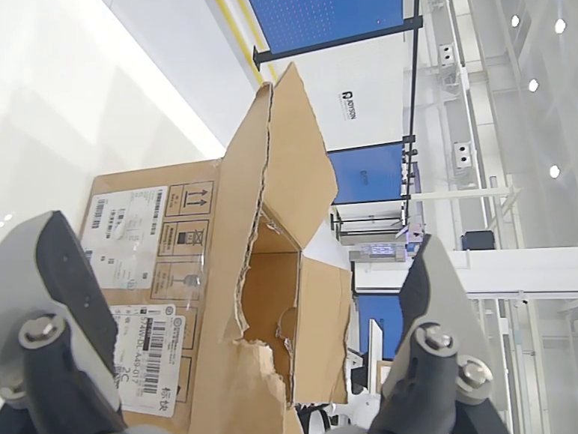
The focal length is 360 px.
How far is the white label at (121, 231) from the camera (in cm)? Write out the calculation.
Actual span ≈ 9.7 cm
Edge pixels: (112, 288), (128, 191)
Span in pixels = √((128 - 112)² + (288 - 191)²) = 98 px
Distance = focal length × actual span / span in pixels = 360 × 9.7 / 98 = 35.6 cm
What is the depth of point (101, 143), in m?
0.41
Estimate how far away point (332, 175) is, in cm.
55.1
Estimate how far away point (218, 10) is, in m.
2.14
